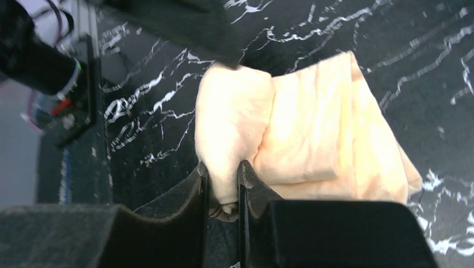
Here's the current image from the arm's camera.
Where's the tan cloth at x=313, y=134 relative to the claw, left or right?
right
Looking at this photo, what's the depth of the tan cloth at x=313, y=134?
about 130mm
